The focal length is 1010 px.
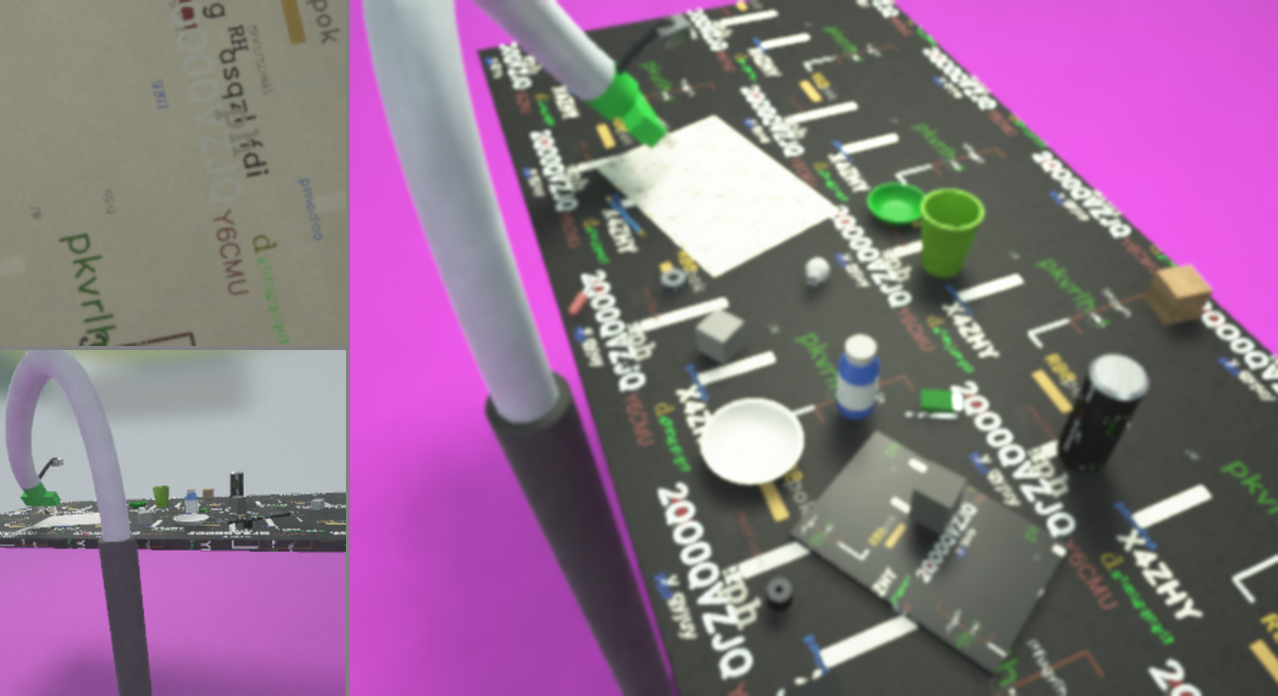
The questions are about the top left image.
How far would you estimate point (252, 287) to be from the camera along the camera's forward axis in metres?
0.20

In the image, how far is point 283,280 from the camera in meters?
0.20

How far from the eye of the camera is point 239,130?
202mm

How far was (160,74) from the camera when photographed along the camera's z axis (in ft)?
0.67

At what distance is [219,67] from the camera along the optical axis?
0.667 ft

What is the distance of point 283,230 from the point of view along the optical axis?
199mm
